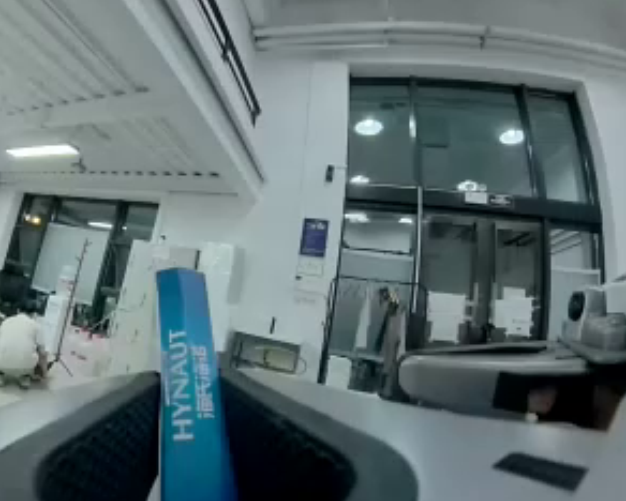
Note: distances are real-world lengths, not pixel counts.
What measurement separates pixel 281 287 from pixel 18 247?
4.303 metres

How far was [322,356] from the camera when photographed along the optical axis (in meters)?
3.546

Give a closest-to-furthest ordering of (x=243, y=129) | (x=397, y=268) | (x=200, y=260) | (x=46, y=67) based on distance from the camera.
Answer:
(x=46, y=67) → (x=243, y=129) → (x=200, y=260) → (x=397, y=268)

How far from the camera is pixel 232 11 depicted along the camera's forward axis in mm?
3248

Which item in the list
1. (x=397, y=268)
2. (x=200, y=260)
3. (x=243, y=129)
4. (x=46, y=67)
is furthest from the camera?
(x=397, y=268)

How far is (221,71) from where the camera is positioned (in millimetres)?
2124

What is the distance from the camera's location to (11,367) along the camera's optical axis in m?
1.999

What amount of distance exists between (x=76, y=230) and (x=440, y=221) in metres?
5.097

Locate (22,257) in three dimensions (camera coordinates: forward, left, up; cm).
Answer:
(370.2, 444.5, -23.9)

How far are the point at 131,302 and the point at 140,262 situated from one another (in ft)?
1.622

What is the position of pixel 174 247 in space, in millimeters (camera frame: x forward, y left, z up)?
(3402, 1523, 17)

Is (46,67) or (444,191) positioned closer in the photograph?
(46,67)

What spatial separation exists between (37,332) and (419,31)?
574.3 centimetres

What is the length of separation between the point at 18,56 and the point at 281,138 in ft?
10.257

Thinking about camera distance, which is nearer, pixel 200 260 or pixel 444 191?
pixel 200 260

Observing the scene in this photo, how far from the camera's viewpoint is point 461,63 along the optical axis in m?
4.128

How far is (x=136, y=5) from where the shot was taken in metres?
1.158

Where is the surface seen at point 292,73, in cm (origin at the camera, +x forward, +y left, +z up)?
(425.2, 15.8, 247.1)

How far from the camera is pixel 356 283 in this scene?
385.6 centimetres

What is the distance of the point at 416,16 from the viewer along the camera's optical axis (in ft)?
13.212

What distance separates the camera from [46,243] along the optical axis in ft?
12.905

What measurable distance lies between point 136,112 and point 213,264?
1.823 metres

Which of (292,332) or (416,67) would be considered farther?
(416,67)
